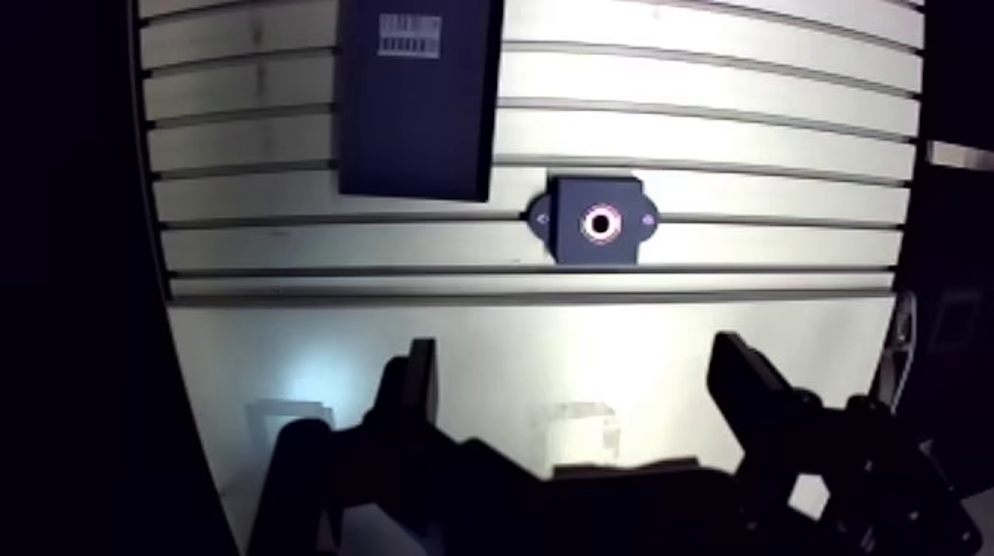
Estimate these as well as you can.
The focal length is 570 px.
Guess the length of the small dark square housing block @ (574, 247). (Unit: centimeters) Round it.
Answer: ~13cm
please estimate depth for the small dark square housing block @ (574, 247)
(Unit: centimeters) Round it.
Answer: ~48cm
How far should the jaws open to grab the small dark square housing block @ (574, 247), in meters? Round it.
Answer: ~0.08m
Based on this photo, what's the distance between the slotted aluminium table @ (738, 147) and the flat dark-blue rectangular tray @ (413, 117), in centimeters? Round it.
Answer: ~30cm
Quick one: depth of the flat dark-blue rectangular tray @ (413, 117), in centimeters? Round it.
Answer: ~46cm
